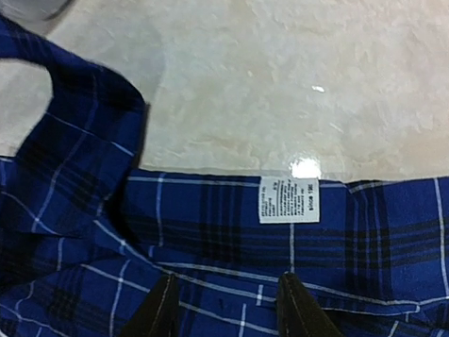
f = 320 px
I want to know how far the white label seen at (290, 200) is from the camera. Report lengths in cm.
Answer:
Roughly 25.1 centimeters.
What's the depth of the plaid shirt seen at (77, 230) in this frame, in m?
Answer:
Roughly 0.294 meters.
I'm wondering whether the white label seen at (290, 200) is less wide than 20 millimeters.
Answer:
Nope.
